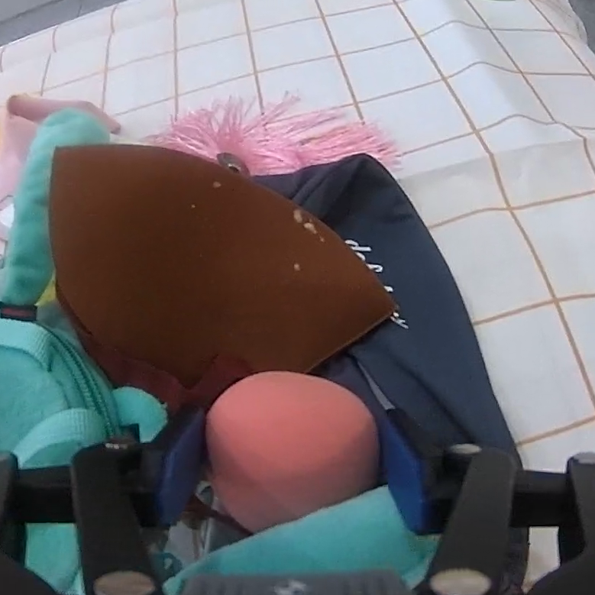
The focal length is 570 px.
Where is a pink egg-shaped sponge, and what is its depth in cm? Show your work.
Location: (292, 441)
Edges: (210, 470), (369, 412)
Size in the image = √((369 - 210)² + (470 - 412)²) = 169 px
Actual size ≈ 3.8 cm
Depth = focal length × actual size / size in the image = 570 × 3.8 / 169 = 12.8 cm
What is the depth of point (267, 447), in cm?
11.7
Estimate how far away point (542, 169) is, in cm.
23.5
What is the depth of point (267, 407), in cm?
12.2
